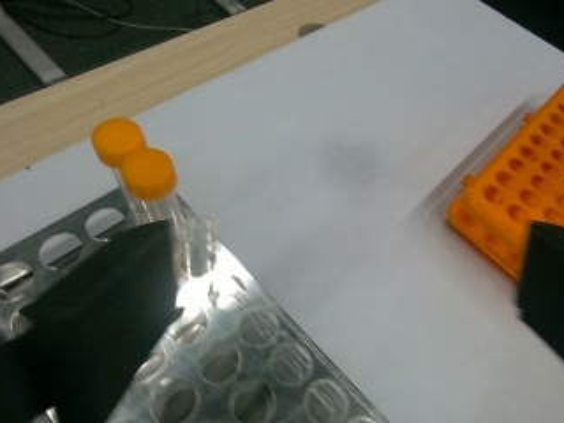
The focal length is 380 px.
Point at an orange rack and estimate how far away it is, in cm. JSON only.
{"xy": [513, 196], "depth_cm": 29.2}
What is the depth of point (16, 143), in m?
0.324
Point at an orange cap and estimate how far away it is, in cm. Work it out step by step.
Pixel: (118, 138)
Opposite edges: (97, 154), (136, 123)
Size in the image = sqrt((136 - 97)**2 + (154 - 123)**2) = 50 px
Real size ~ 2.1 cm
Distance from the camera = focal length * real size / size in the image = 380 * 2.1 / 50 = 16.0 cm
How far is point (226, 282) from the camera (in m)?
0.194
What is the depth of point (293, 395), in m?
0.172
